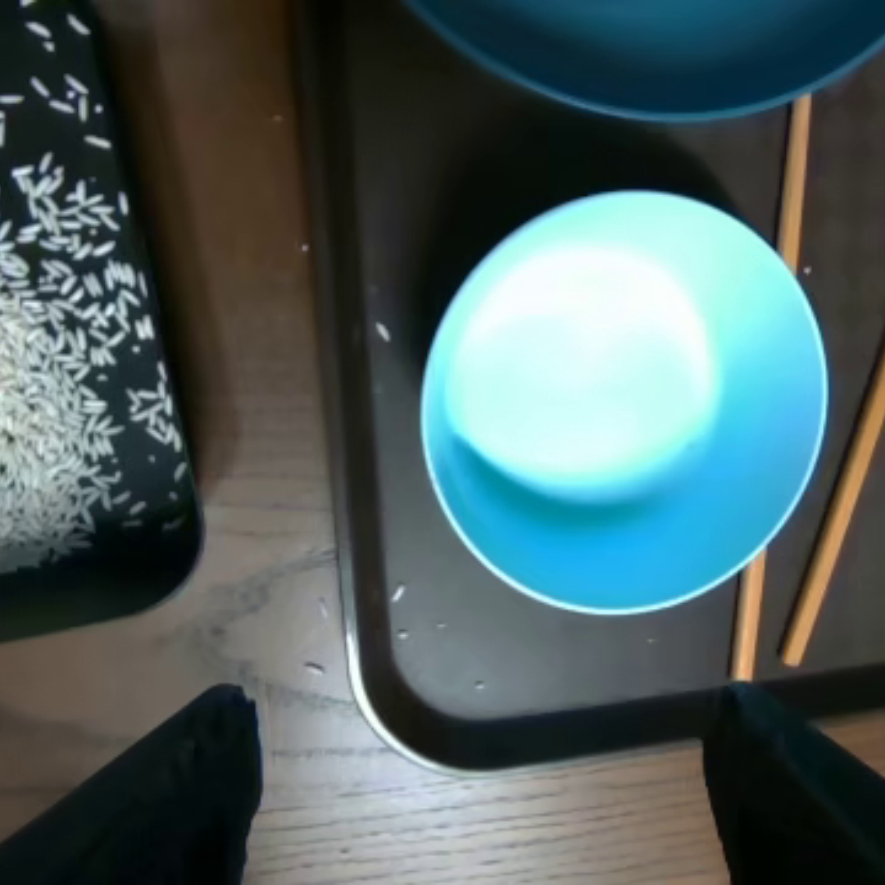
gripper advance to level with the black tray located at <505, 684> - 5.8in
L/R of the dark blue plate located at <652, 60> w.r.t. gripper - right
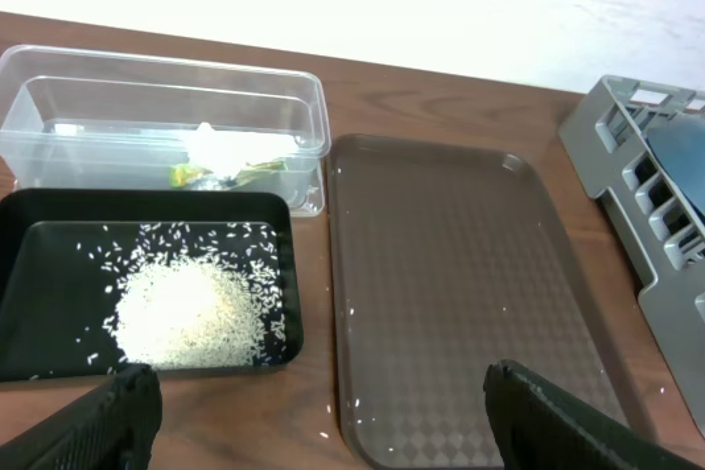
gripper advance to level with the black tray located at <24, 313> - 9.2in
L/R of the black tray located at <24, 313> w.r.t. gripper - left
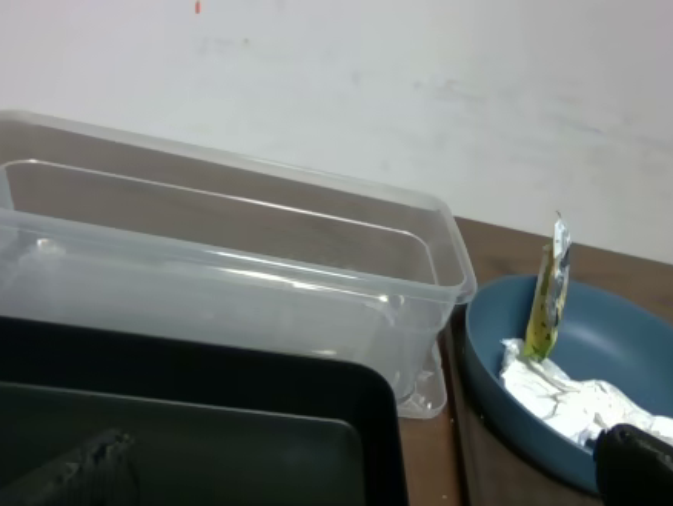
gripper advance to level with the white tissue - 7.2in
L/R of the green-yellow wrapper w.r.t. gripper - right
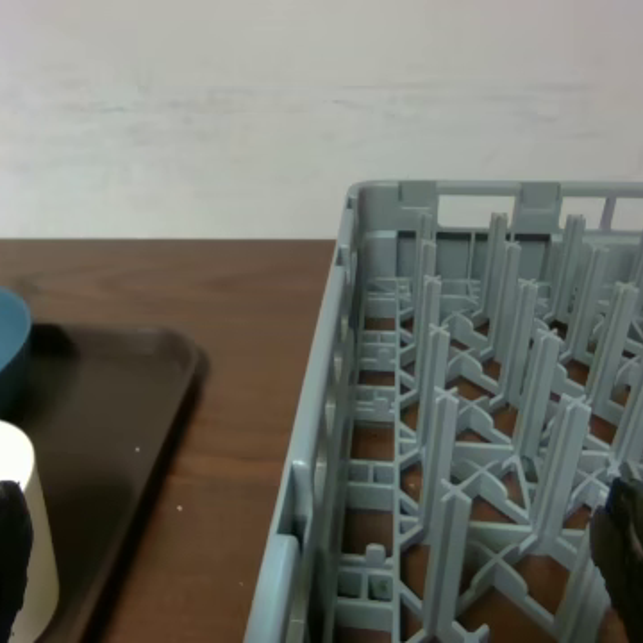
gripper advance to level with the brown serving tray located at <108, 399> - 10.2in
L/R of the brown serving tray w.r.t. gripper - left
